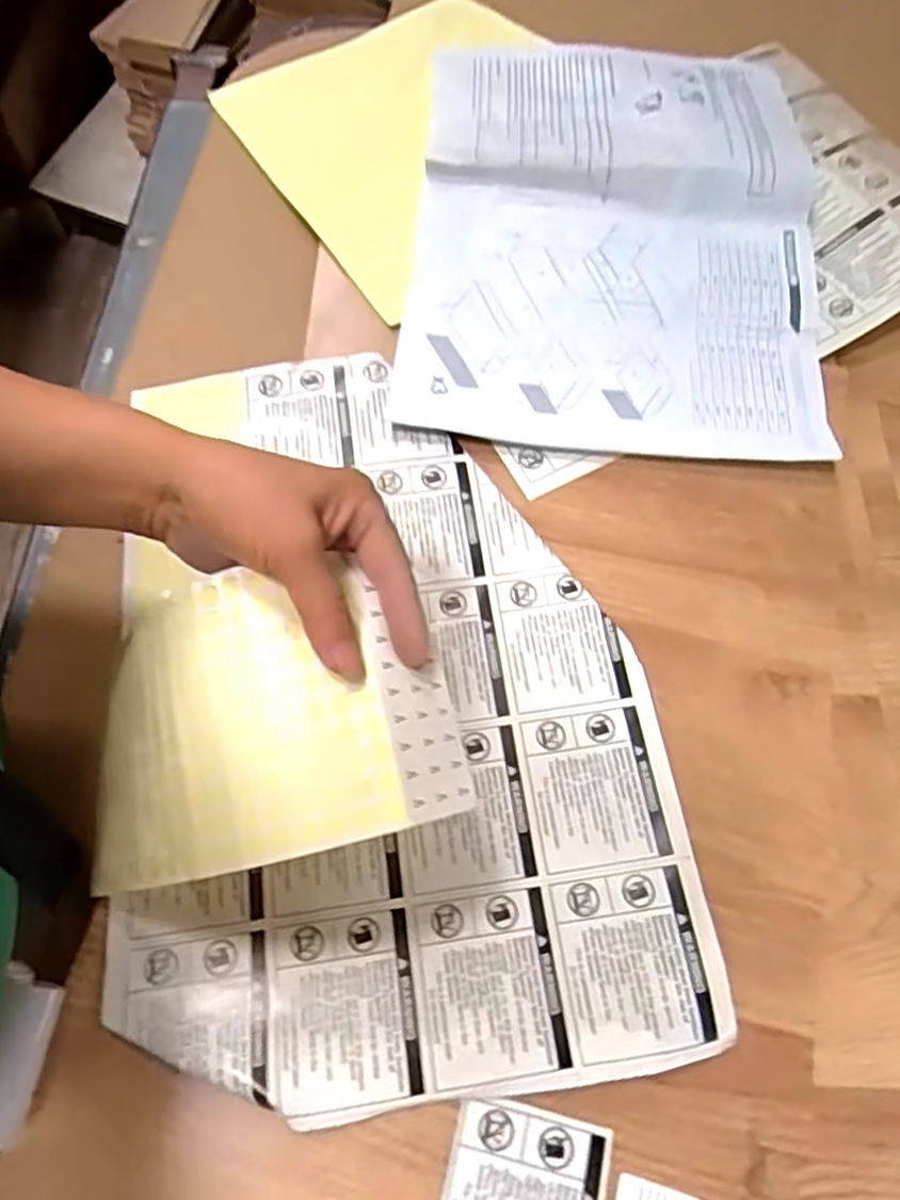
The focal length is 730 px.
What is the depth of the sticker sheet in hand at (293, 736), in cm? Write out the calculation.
Edge pixels: (99, 789), (474, 789)
Real span ≈ 17.1 cm
Span in pixels = 474 − 99 = 375 px
Distance from the camera = focal length × real span ÷ span in pixels = 730 × 17.1 ÷ 375 = 33.3 cm
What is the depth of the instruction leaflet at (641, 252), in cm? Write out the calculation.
Edge pixels: (413, 252), (813, 252)
Real span ≈ 28.8 cm
Span in pixels = 813 − 413 = 400 px
Distance from the camera = focal length × real span ÷ span in pixels = 730 × 28.8 ÷ 400 = 52.6 cm
